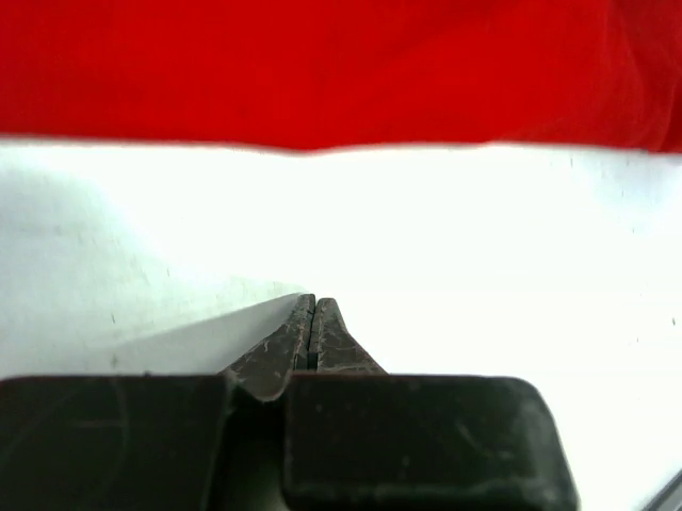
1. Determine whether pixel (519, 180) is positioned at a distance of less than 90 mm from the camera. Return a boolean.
false
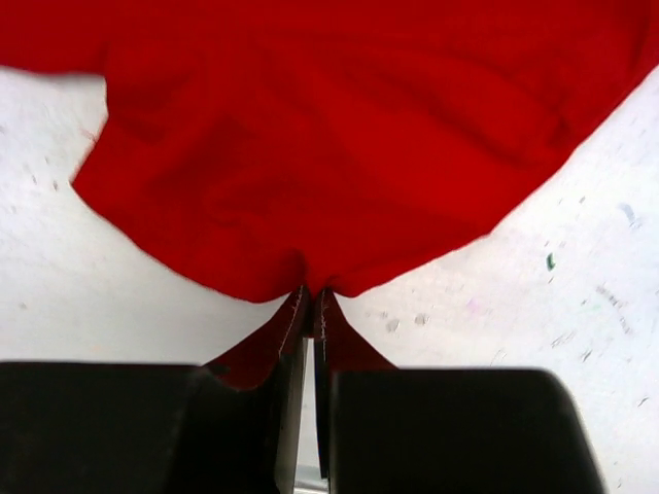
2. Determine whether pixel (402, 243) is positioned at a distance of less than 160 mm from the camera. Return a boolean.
false
